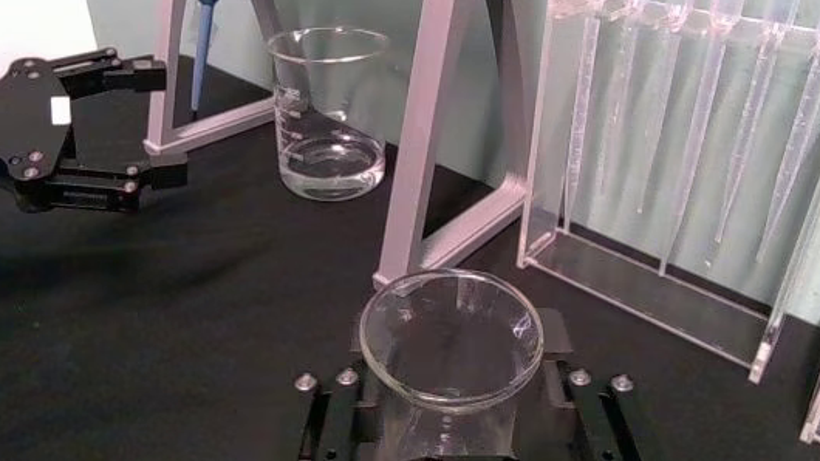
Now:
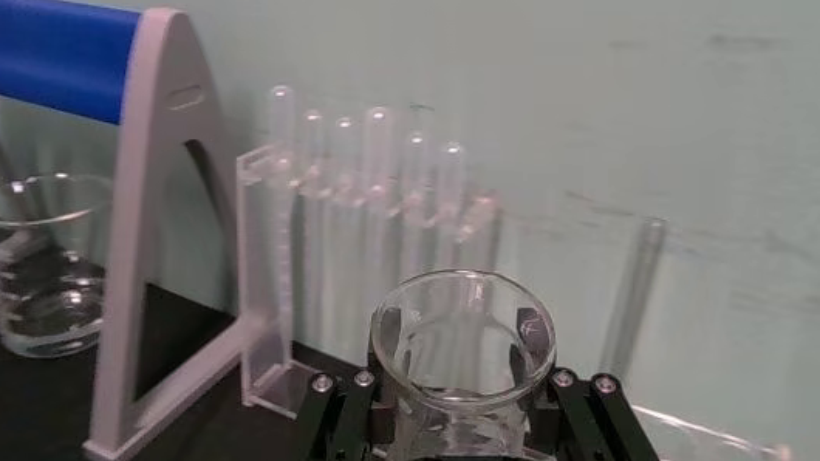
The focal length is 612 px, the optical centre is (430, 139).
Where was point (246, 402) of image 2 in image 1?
[520, 264]
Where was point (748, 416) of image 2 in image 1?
out of view
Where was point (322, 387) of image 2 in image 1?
on the gripper
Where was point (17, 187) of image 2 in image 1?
[297, 36]
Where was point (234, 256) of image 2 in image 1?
[509, 113]
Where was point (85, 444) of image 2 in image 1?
[374, 275]
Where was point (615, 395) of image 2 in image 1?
on the gripper
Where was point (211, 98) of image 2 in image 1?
out of view
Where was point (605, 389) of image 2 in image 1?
on the gripper
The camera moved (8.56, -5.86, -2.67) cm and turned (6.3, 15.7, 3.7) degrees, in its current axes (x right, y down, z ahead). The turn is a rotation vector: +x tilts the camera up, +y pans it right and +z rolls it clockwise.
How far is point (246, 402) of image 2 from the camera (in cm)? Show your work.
Same point in image 1: (520, 264)
Lens distortion: small
With the camera's turn undone = (520, 264) rotated by (-6.3, -15.7, -3.7) degrees = (362, 335)
Parallax in x = 362 - 246 = 116 px
Pixels from centre = 362 - 430 = -68 px
Depth = (focal length · move right - pixels from centre · move ahead) / parallax = (612 · 8.56 - (-68) · (-2.67)) / 116 = (5238.72 - 181.56) / 116 = 5057.16 / 116 = 43.6 cm
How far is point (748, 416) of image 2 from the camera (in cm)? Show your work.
Same point in image 1: out of view, so can't triangulate
Depth ≈ 35.7 cm
